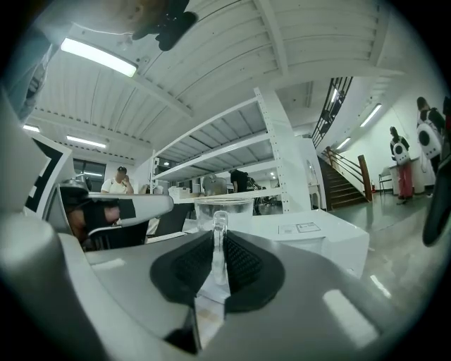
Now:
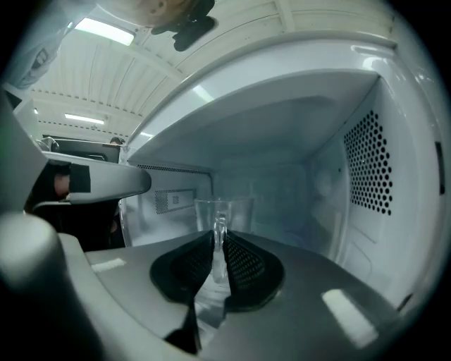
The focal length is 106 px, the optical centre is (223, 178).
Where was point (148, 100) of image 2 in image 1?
[149, 126]
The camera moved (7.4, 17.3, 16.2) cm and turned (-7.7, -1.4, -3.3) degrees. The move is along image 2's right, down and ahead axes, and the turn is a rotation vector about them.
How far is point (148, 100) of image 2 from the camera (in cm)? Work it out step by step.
Match in image 1: (149, 126)
Lens distortion: too large to triangulate
Estimated depth ≈ 188.1 cm
